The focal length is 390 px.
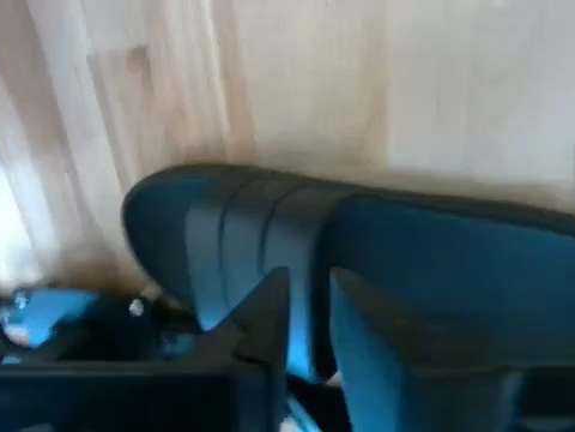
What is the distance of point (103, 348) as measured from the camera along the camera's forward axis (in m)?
0.26

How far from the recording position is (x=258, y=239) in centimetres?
18.2

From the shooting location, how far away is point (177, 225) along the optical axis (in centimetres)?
23.8

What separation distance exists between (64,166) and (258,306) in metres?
0.25

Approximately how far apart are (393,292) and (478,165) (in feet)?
0.26

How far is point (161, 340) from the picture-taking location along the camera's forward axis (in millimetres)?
282

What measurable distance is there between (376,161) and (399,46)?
58mm

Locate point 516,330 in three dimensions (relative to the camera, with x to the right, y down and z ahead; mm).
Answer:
(120, 60, 203)

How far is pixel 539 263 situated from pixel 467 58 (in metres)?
0.10

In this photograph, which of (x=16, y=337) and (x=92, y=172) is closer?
(x=92, y=172)

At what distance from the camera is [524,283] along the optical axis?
0.19 meters

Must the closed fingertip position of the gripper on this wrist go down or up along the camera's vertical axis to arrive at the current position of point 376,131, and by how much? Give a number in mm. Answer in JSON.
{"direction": "up", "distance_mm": 65}

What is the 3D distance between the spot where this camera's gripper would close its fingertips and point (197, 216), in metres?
0.11

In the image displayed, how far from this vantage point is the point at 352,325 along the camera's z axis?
82 mm

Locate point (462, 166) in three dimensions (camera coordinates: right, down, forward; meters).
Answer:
(0.092, -0.026, 0.204)

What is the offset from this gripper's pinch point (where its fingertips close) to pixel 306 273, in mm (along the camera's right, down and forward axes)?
(0, 5, 64)

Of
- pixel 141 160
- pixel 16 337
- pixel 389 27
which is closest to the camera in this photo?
pixel 389 27

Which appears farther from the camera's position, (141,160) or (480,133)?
(141,160)

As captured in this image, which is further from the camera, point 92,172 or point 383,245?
point 92,172

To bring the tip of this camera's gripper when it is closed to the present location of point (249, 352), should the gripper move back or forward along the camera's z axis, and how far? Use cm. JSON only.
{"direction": "back", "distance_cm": 5.0}

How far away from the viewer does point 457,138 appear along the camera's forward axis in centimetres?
20.0

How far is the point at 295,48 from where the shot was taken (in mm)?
202

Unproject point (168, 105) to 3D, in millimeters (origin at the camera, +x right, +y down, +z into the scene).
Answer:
(-71, -66, 230)

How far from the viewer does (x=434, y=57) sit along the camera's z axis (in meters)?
0.19

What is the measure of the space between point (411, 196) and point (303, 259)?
74 mm

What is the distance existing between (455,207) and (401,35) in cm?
8.7

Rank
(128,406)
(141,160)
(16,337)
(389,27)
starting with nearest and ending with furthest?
1. (128,406)
2. (389,27)
3. (141,160)
4. (16,337)
